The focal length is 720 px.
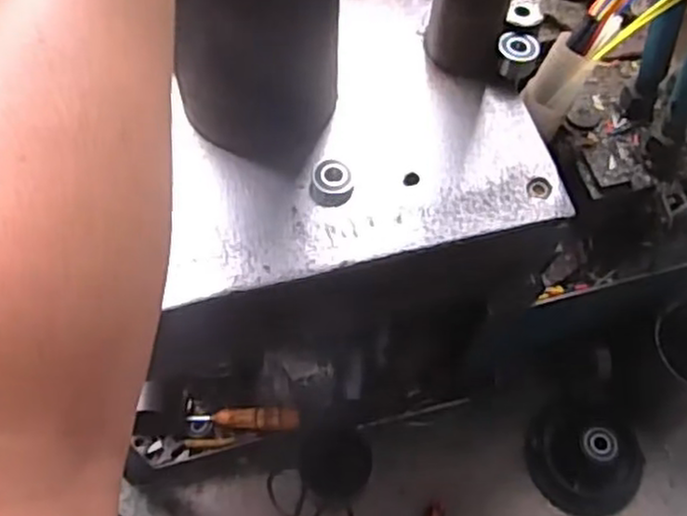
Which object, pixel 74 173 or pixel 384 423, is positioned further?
pixel 384 423

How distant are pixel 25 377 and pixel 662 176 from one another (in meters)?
0.65

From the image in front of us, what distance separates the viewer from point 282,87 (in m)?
0.54

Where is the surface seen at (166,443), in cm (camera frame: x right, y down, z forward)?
(-22.1, 23.3, 90.4)

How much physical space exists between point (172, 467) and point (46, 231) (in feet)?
2.46

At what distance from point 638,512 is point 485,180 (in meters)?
0.57

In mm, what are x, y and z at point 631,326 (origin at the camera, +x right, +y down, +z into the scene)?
(346, 83, 864)

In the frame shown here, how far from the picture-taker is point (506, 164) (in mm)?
600

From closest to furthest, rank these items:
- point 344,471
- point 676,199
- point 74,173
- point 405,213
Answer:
point 74,173 → point 405,213 → point 676,199 → point 344,471

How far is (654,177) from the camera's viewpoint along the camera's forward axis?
707 mm

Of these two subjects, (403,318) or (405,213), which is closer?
(405,213)

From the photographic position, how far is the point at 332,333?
91.4cm

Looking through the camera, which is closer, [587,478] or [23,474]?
[23,474]

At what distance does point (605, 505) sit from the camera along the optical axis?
912 mm

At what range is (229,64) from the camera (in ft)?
1.64

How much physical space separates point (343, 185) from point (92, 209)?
0.36 m

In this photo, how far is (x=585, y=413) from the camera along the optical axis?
0.93 metres

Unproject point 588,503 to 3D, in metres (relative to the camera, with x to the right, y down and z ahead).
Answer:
(0.311, 0.311, 0.910)

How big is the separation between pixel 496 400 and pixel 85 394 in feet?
2.52

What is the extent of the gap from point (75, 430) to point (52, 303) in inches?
1.57

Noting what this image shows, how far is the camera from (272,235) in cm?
55.7

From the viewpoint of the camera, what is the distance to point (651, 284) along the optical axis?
2.759 feet

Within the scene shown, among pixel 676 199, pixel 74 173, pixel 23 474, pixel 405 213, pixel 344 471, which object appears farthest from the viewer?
pixel 344 471
